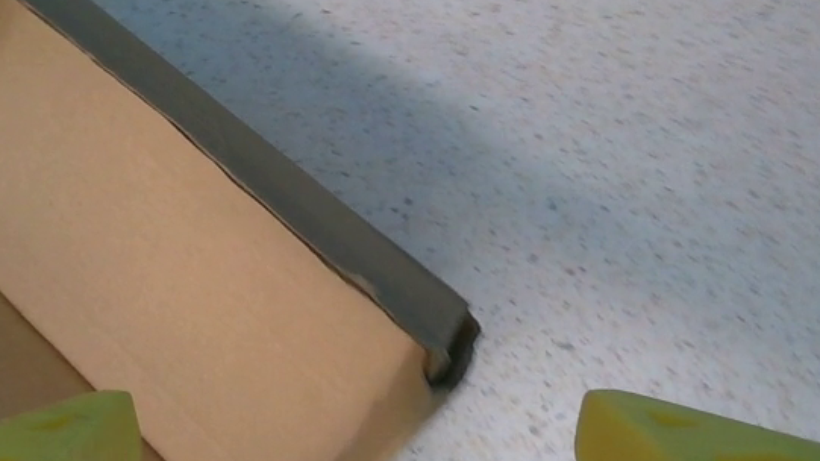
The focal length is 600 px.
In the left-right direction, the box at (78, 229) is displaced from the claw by thirteen centimetres left.
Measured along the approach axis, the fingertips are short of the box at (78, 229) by seventeen centimetres.
